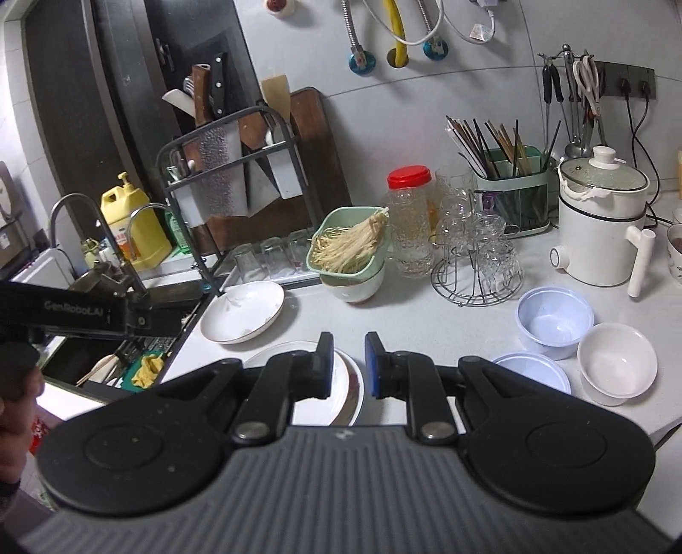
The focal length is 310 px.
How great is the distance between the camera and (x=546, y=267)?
0.491 meters

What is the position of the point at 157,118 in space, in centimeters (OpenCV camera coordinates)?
(-58.6, -44.2, 78.6)

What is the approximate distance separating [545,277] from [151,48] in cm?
114.8

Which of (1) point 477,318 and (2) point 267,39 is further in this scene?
(2) point 267,39

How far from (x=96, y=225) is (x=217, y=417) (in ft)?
4.059

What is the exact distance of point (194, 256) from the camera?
0.626 metres

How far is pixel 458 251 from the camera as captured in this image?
55.4 cm

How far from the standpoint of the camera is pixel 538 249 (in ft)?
1.763

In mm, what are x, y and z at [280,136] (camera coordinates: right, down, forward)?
(-114, -217, 515)

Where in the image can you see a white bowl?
(616,362)

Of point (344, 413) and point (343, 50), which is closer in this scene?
point (344, 413)

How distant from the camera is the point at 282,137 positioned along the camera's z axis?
51.4cm

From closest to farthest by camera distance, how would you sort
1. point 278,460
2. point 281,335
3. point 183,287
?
point 278,460 → point 281,335 → point 183,287

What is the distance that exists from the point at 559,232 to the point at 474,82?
0.349 metres

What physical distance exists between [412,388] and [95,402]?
0.738 m

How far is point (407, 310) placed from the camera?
0.509 meters

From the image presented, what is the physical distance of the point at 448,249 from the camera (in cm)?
54.8

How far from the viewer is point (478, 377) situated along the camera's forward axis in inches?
2.99
